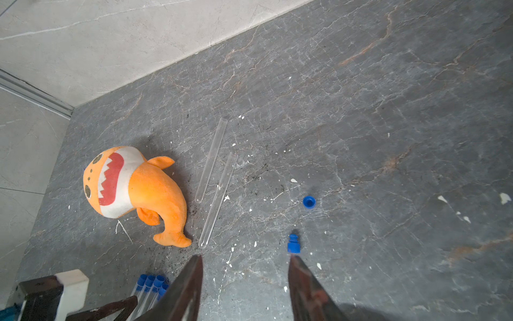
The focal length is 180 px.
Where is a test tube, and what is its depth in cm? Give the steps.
Position in the image: (221, 126)
Endpoints: (197, 202), (224, 118)
Apparent size = √((224 − 197)² + (202 − 118)²) = 88 px
Real size ≈ 15.5 cm
Distance = focal length × real size ÷ apparent size = 180 × 15.5 ÷ 88 = 31.7 cm
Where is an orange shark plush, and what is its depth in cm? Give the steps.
Position in the image: (127, 183)
Endpoints: (89, 163), (186, 211)
Apparent size = √((186 − 89)² + (211 − 163)²) = 108 px
Real size ≈ 18.6 cm
Distance = focal length × real size ÷ apparent size = 180 × 18.6 ÷ 108 = 31.0 cm
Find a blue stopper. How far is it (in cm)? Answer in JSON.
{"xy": [309, 201], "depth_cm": 23.7}
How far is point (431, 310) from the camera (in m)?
0.18
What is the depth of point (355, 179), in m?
0.23
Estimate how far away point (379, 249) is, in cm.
20.4
